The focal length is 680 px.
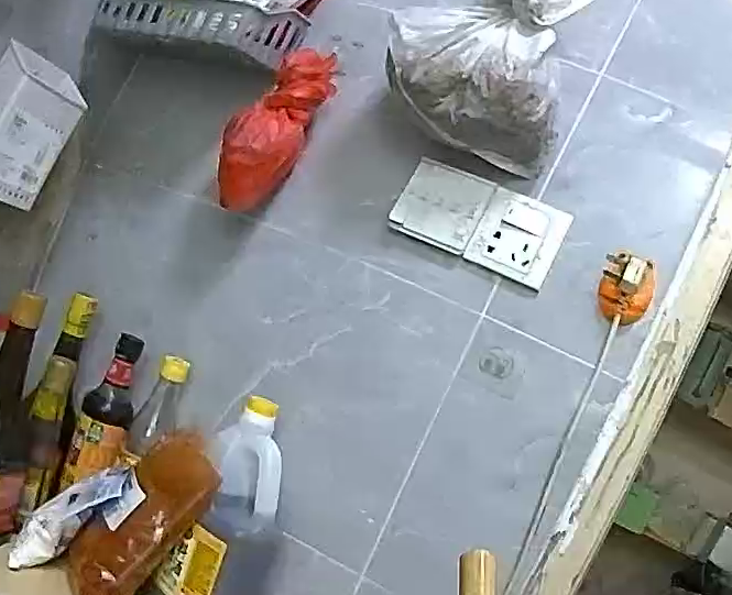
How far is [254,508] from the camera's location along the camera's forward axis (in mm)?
632

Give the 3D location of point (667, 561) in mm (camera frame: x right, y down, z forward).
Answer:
(850, 722, 1668)

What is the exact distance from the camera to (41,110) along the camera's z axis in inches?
27.44

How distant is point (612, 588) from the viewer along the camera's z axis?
169.2 cm

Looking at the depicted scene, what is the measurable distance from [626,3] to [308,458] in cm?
62.3

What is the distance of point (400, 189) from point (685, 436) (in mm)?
1501

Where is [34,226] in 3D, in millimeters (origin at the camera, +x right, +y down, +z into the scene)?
(-438, -119, 827)

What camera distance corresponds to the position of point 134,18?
2.465 feet

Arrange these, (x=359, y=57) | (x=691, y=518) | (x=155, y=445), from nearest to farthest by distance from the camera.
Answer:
1. (x=155, y=445)
2. (x=359, y=57)
3. (x=691, y=518)

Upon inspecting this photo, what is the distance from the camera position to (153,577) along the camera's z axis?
65.1cm

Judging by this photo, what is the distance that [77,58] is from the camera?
788 mm

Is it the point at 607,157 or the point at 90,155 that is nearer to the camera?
the point at 607,157

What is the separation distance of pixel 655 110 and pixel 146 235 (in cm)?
60.0

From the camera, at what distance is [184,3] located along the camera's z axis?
0.721 metres

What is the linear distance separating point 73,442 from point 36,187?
11.97 inches

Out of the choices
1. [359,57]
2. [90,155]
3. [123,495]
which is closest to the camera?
[123,495]

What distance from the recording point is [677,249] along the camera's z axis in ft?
2.075

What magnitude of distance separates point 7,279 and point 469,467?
2.087 ft

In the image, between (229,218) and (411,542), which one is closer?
(411,542)

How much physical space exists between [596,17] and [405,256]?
353 mm

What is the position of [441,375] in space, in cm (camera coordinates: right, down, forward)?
(7.6, 7.9, 67.8)

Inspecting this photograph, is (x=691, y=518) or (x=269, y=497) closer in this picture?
(x=269, y=497)

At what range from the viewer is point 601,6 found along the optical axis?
0.699 metres
